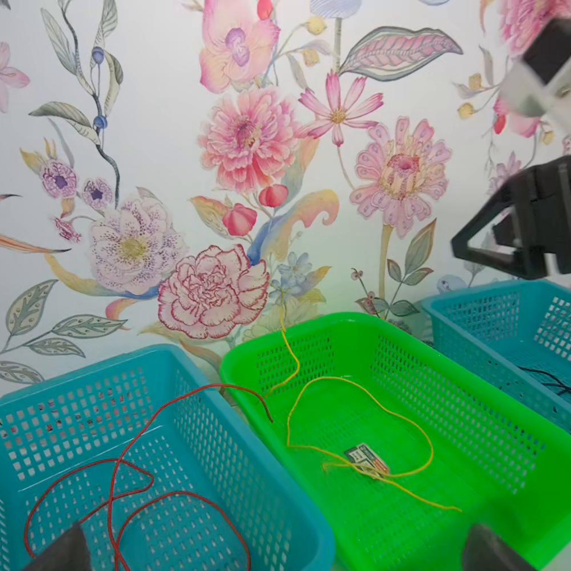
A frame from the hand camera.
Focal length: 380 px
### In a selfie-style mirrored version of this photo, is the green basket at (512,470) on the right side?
no

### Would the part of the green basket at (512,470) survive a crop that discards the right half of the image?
no

